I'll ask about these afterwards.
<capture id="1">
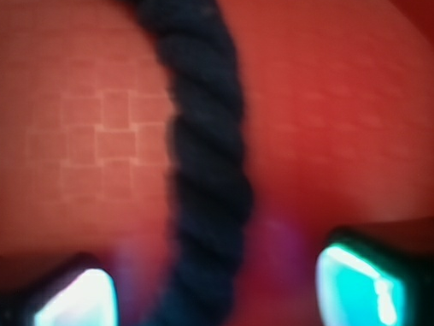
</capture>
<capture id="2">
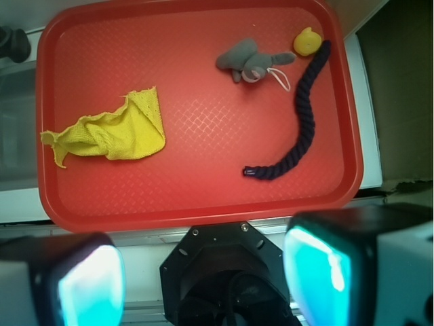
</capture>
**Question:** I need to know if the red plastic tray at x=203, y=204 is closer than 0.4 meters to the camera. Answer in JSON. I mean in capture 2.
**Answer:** {"value": true}

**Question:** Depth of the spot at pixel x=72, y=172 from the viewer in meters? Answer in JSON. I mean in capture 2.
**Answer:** {"value_m": 0.287}

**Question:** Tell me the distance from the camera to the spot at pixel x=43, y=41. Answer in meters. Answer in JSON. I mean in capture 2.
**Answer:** {"value_m": 0.284}

